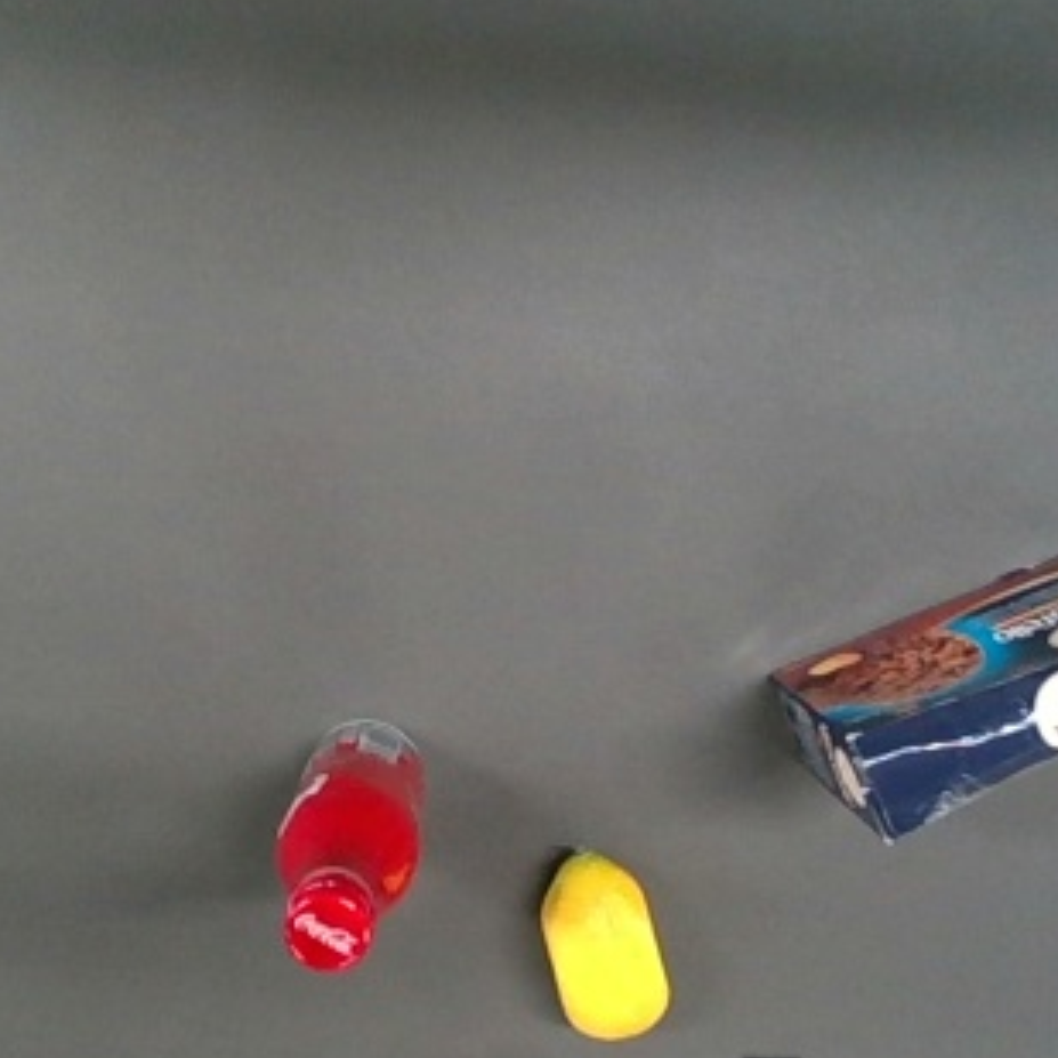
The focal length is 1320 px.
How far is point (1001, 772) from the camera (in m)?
0.465
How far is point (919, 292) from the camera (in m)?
0.559
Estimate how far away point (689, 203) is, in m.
0.554
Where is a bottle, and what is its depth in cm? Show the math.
Position in the image: (347, 844)
Endpoints: (278, 841), (418, 850)
Size in pixels = √((418 − 278)² + (850 − 841)²) = 140 px
True size ≈ 5.2 cm
Distance from the camera = focal length × true size / size in pixels = 1320 × 5.2 / 140 = 49.0 cm
